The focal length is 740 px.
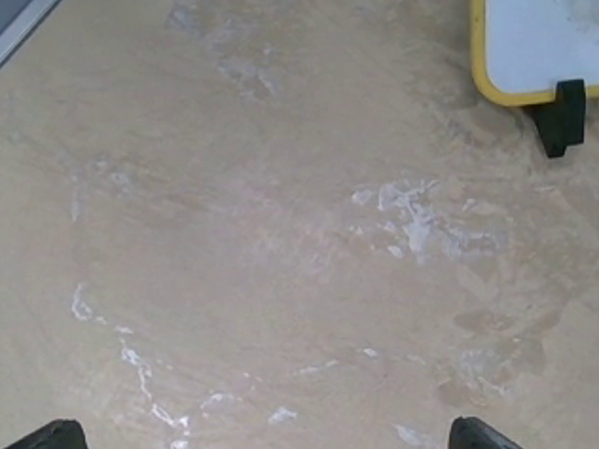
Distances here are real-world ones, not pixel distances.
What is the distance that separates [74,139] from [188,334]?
11.6 centimetres

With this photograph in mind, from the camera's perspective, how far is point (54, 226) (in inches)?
14.17

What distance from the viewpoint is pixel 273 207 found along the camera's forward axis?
0.371 m

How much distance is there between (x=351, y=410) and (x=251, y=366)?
0.051 metres

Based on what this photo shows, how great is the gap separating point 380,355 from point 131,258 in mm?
128

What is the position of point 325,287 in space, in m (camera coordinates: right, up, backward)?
(0.012, -0.031, -0.358)

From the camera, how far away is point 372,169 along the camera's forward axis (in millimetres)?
382

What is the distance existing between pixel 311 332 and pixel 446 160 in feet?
0.380

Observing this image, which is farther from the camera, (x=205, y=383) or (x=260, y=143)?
(x=260, y=143)

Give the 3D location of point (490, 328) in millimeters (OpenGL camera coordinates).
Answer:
(93, -51, -356)

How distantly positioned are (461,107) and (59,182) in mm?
210

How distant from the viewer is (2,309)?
0.344 meters

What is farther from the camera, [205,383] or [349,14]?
[349,14]

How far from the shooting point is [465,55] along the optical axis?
1.343 feet

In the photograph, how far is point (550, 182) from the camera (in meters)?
0.387

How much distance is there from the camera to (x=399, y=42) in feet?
1.343

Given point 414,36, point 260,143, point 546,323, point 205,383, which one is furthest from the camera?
point 414,36

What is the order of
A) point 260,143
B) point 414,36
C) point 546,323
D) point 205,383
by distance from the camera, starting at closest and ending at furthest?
point 205,383, point 546,323, point 260,143, point 414,36

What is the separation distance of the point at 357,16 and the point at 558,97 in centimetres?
11.8

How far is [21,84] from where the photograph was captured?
38.5cm

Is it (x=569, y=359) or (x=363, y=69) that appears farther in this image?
(x=363, y=69)

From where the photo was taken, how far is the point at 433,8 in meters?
0.418

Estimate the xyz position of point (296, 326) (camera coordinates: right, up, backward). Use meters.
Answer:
(-0.001, -0.049, -0.350)
